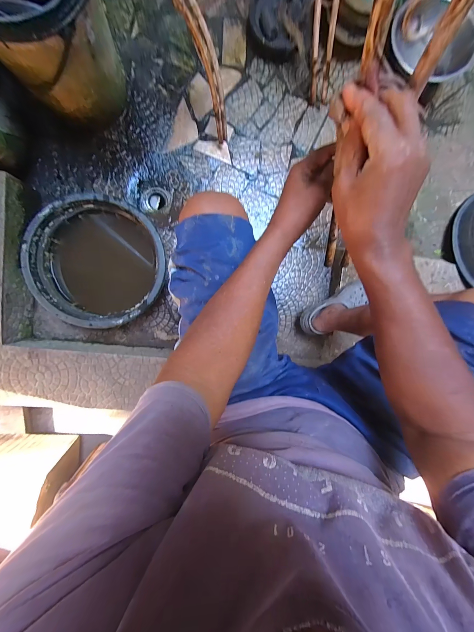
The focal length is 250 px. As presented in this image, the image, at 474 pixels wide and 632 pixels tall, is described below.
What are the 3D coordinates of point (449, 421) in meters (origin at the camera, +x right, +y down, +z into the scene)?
(0.219, 0.109, 0.255)

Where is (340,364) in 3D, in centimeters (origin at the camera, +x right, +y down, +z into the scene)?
(20.9, 9.8, 50.0)

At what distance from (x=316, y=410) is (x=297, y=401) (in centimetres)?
2.7

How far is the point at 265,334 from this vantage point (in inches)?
15.66

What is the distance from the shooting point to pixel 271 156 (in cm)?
85.8

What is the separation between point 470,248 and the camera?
86.9 centimetres

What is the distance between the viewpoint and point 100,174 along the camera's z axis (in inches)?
31.34

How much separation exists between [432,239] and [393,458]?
90.8cm

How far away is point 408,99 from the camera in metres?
0.21

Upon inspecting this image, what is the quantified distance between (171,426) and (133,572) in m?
0.10

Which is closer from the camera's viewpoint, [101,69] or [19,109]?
[101,69]

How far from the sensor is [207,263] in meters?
0.36

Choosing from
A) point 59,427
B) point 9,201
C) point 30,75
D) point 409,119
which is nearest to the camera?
point 409,119

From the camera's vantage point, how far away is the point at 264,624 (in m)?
0.13

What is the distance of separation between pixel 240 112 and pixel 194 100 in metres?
0.15

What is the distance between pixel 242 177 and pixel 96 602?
3.177 feet

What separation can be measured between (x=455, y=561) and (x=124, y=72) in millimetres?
1212

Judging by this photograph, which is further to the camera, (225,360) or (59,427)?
(59,427)

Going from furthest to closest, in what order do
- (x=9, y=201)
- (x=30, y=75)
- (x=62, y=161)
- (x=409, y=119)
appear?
(x=62, y=161) → (x=9, y=201) → (x=30, y=75) → (x=409, y=119)

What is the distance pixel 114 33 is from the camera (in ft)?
2.46

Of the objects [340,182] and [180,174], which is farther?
[180,174]

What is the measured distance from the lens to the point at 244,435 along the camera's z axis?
1.012 feet

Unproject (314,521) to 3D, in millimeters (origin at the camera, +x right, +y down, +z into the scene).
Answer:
(64, 169, 203)
